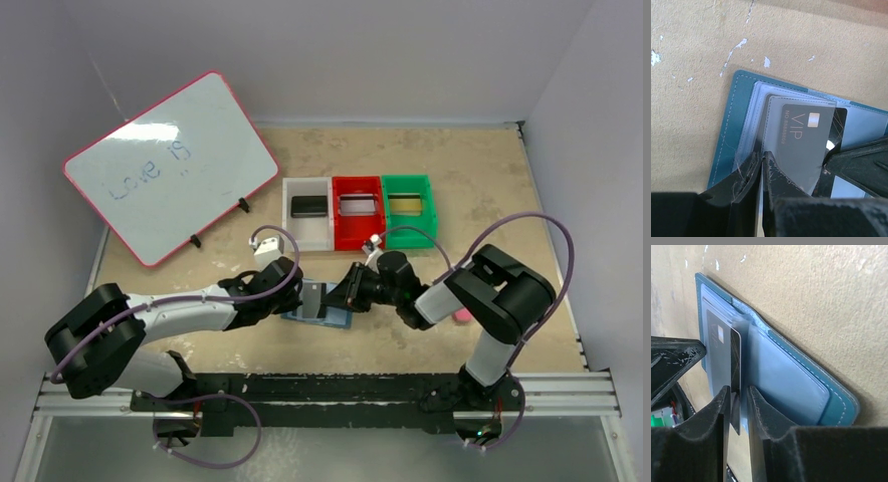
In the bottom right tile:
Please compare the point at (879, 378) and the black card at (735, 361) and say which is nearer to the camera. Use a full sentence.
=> Depth-wise, of the point at (879, 378) and the black card at (735, 361), the nearer is the point at (879, 378).
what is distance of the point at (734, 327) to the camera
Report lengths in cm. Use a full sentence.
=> The distance between the lens and the point at (734, 327) is 12 centimeters.
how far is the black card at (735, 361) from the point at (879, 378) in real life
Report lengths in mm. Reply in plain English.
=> Straight-line distance, the point at (879, 378) to the black card at (735, 361): 82 millimeters.
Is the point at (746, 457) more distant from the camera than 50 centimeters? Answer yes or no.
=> No
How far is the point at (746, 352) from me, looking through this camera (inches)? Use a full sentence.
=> The point at (746, 352) has a depth from the camera of 5 inches.
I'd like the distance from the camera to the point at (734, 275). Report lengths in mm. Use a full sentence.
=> The point at (734, 275) sits 140 millimeters from the camera.
